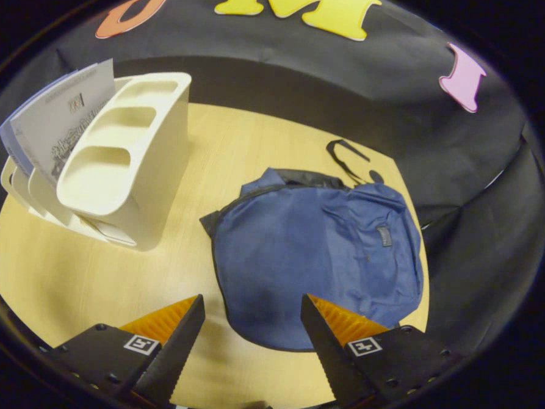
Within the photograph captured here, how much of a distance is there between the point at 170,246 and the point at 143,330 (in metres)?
0.21

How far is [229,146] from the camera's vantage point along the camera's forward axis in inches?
16.34

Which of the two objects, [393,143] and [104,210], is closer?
[104,210]

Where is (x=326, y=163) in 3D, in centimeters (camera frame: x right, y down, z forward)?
(13.8, -11.8, 48.9)

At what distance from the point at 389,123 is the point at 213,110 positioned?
50.8cm

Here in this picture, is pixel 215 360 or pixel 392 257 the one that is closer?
pixel 215 360

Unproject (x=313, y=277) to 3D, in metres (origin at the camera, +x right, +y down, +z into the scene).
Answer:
(0.064, 0.121, 0.279)

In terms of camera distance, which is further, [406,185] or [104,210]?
[406,185]

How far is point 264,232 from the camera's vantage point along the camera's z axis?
0.970 feet

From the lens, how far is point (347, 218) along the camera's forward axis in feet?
1.18

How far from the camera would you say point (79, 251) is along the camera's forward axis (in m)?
0.20

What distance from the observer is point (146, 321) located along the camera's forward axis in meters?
0.08

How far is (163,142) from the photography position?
0.19 m

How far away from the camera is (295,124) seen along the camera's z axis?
1.817ft

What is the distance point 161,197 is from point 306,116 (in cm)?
49.7

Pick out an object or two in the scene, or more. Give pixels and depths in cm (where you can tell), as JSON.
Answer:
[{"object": "table", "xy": [66, 281]}, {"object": "bookshelf", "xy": [127, 165]}, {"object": "blue schoolbag", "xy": [315, 258], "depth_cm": 29.8}]

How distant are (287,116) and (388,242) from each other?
1.557ft

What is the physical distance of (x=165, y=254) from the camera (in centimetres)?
25.3
